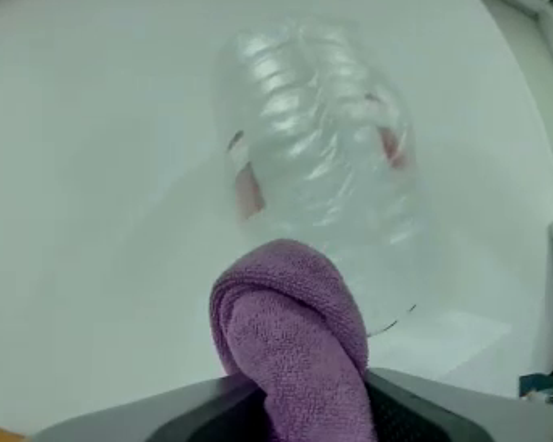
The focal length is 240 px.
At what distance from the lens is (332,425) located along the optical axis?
6.4cm

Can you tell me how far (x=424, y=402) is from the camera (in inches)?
2.20

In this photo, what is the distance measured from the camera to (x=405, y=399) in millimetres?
61

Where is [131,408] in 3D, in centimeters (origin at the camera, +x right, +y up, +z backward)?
(-5.0, -5.9, -6.2)

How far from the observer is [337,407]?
0.067 meters

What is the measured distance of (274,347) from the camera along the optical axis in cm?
8.0

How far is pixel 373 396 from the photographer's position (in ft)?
0.245

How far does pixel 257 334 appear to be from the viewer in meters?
0.084

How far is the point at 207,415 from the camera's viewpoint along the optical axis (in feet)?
0.204

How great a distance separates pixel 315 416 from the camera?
0.217 ft
